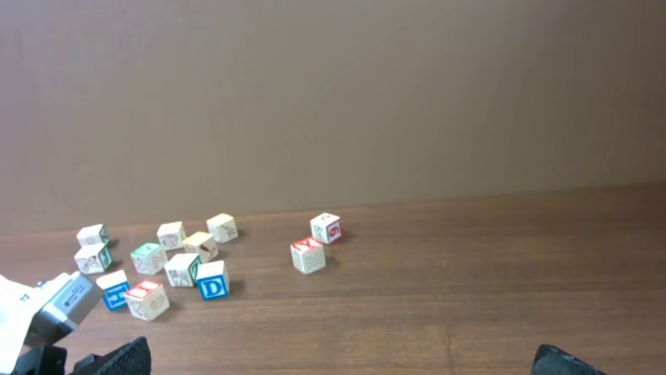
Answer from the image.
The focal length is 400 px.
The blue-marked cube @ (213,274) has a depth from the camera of 0.437m.
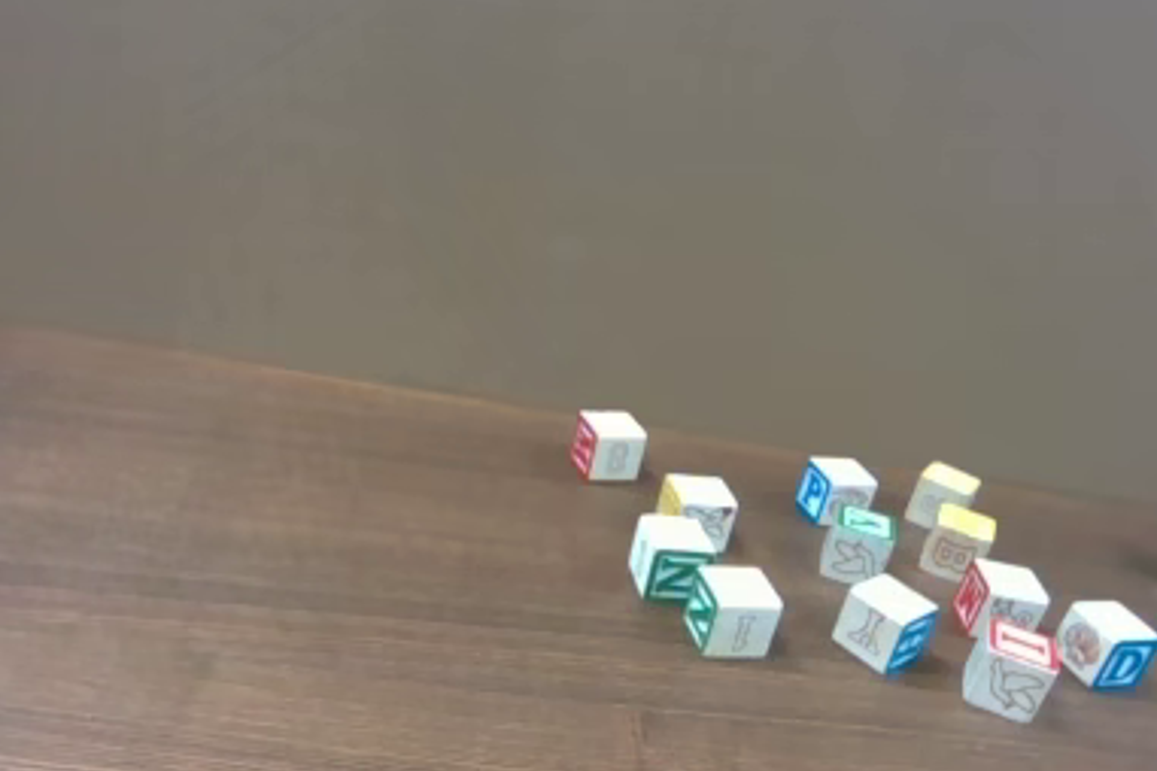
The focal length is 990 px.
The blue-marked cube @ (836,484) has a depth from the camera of 0.545m.
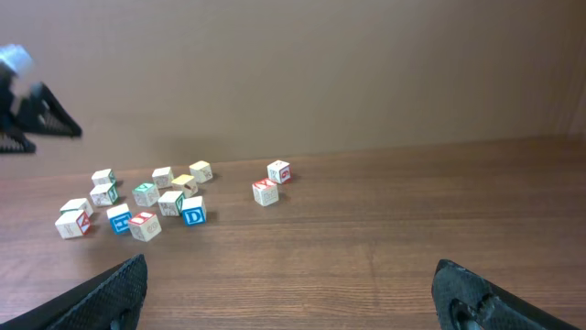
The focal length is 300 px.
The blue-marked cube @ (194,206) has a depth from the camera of 0.437m.
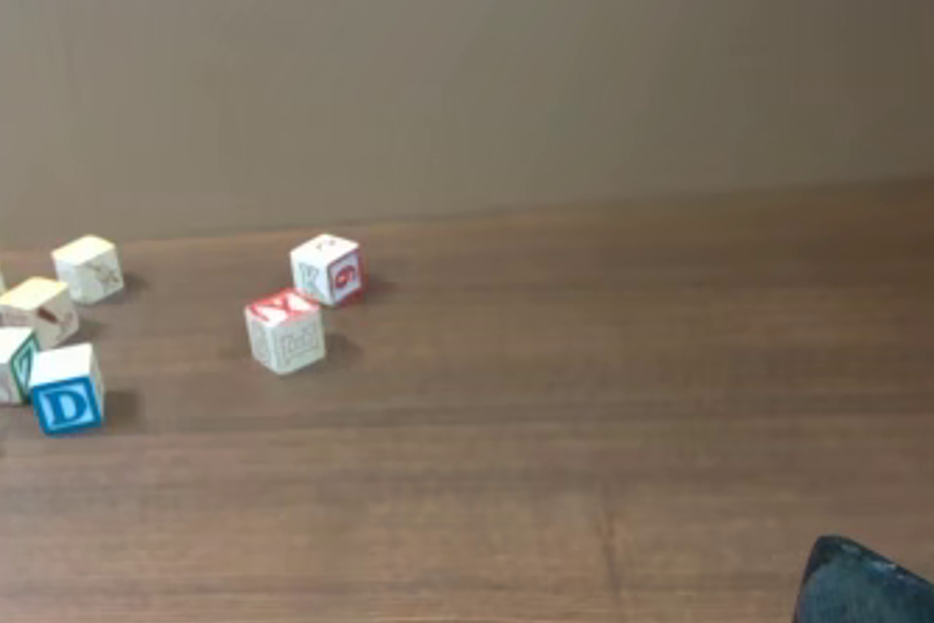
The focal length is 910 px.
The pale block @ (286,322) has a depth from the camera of 0.465m.
